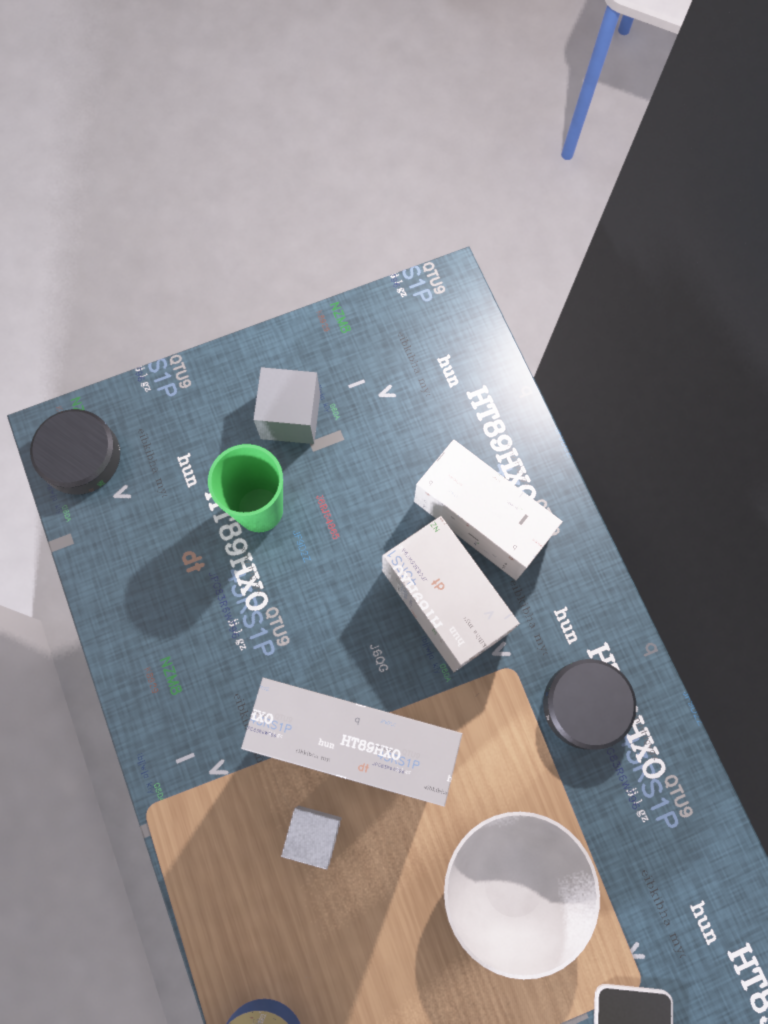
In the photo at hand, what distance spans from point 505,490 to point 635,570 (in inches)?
26.09

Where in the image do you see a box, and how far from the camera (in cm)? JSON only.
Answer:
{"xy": [485, 509], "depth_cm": 87.1}

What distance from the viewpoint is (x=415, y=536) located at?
0.854 meters

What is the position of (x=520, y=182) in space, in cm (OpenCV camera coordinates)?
(31.1, -75.2, 204.5)

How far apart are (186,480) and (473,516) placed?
307 mm

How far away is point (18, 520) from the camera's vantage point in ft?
6.010

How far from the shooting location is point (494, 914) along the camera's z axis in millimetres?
833

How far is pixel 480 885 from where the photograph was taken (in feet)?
2.754

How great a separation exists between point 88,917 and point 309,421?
0.990 m

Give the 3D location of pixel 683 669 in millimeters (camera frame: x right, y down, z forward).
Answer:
(475, 250, 1422)

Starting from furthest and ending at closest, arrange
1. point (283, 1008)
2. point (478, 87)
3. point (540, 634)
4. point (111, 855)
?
point (478, 87) → point (111, 855) → point (540, 634) → point (283, 1008)

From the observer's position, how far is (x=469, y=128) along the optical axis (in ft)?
6.828

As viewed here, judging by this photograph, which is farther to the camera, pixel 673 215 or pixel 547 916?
pixel 673 215

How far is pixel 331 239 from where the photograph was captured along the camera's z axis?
6.574 ft

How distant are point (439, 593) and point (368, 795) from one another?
0.687ft

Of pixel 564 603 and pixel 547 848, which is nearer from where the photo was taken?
pixel 547 848

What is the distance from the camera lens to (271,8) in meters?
2.164

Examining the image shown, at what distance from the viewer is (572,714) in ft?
2.795
